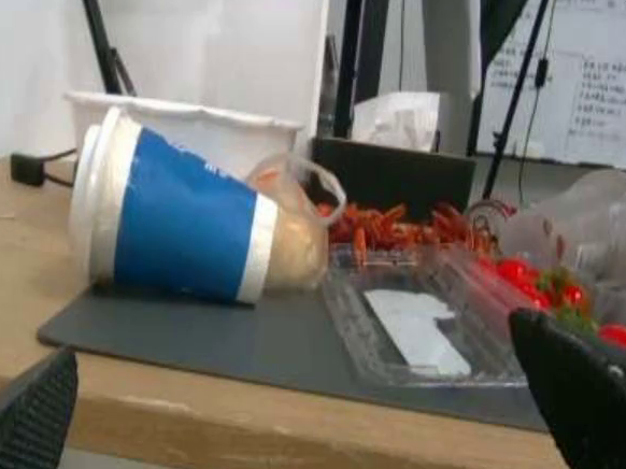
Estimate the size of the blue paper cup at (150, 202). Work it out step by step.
True size ≈ 12.3 cm
Opposite edges: (74, 189), (274, 225)
Size in the image = √((274 - 74)² + (225 - 189)²) = 203 px
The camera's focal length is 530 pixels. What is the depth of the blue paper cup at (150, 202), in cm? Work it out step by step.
Depth = focal length · true size / size in the image = 530 · 12.3 / 203 = 32.1 cm
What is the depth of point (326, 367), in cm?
28.0
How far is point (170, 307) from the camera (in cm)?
32.6
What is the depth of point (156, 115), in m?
0.395
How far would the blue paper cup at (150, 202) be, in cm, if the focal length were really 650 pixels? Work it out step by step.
Depth = focal length · true size / size in the image = 650 · 12.3 / 203 = 39.4 cm
